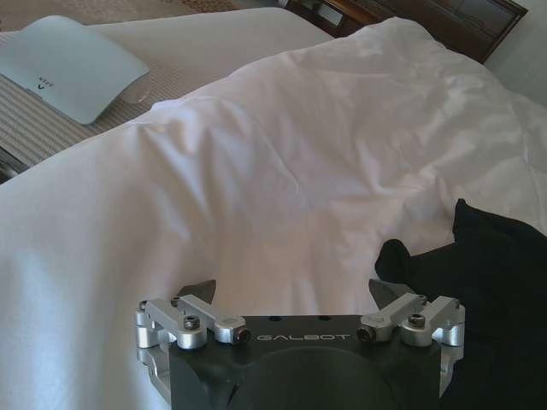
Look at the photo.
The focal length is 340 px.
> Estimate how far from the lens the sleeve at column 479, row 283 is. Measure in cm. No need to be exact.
28
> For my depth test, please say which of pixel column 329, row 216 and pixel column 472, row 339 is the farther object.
pixel column 329, row 216
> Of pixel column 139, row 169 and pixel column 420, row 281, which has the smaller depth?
pixel column 139, row 169
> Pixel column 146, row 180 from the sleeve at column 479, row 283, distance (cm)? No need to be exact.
27
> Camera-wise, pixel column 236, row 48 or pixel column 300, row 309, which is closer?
pixel column 300, row 309
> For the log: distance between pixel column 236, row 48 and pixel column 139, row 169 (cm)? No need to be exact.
85
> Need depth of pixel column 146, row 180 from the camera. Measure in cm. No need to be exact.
22
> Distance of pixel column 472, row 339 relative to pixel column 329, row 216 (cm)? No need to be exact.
16
